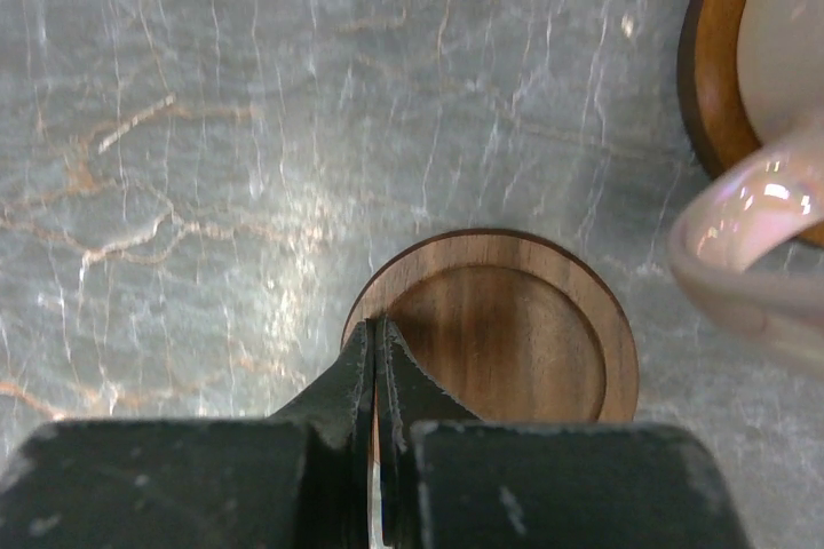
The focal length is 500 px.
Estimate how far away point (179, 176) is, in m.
0.17
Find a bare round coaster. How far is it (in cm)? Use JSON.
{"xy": [507, 315], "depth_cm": 14.5}
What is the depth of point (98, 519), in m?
0.03
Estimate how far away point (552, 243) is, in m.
0.15
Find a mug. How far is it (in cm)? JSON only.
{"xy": [797, 183], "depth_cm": 10.1}
